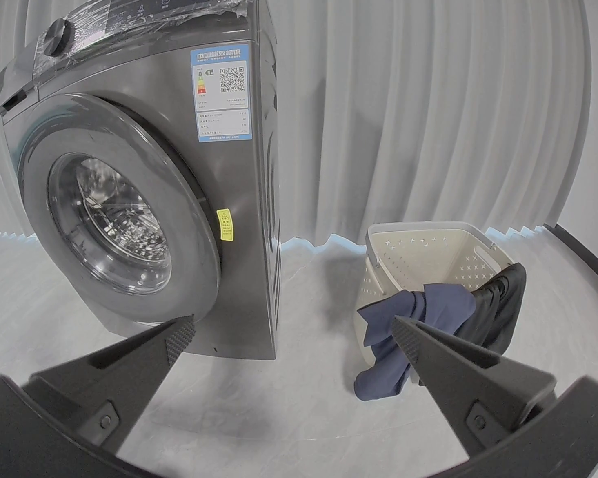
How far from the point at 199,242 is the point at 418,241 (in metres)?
0.587

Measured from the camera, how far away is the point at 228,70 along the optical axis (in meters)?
0.181

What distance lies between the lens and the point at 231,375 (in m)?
0.548

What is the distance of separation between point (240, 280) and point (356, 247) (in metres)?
0.779

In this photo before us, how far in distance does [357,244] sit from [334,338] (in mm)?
509

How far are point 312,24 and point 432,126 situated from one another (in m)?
0.603

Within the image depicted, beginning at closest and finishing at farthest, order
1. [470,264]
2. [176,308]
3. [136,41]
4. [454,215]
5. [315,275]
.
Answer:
[136,41], [176,308], [470,264], [315,275], [454,215]

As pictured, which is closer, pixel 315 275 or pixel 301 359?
pixel 301 359

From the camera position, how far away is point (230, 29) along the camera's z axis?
0.502ft

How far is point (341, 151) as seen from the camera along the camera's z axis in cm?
83.1

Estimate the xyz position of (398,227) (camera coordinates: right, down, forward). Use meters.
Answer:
(0.277, -0.028, 0.566)

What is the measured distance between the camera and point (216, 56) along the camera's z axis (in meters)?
0.169

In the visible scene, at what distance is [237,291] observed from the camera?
1.270ft

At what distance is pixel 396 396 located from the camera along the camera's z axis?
50.2cm

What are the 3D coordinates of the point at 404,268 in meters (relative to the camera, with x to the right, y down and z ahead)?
(0.340, 0.102, 0.657)

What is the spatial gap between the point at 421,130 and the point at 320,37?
0.518 m

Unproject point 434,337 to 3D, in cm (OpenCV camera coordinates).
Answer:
(5.8, 4.4, 8.1)

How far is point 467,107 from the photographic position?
655 millimetres

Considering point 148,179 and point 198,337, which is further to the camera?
point 198,337

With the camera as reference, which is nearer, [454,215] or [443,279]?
[443,279]

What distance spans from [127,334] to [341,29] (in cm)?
125.5

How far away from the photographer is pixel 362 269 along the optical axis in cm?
92.5

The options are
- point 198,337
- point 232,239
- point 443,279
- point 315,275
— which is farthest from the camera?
point 315,275
